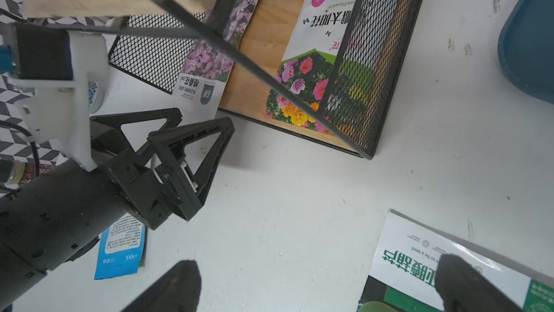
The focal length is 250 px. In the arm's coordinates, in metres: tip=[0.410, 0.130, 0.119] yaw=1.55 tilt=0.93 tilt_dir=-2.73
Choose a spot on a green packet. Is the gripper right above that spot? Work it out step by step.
Green packet: pixel (405, 254)
Spot straight below the gripper: (367, 243)
Offset right in the image ~ 0.025 m
Offset up in the image ~ -0.006 m
Image right, in the arm's axes = (cos(yaw), sin(yaw)) = (cos(1.55), sin(1.55)) = (0.021, 1.000)
Image up, in the arm's axes = (-sin(yaw), cos(yaw)) = (-1.000, 0.021)
Move = offset right * image right + offset up * image up = 0.025 * (0.021, 1.000) + (-0.006) * (-1.000, 0.021) = (0.007, 0.025) m
Goal = tip + move = (0.410, 0.130) + (0.007, 0.025) = (0.417, 0.155) m
Distance to move = sqrt(0.007**2 + 0.025**2) = 0.026 m
Lined up (within 0.02 m)? 0.026 >= 0.02, so no
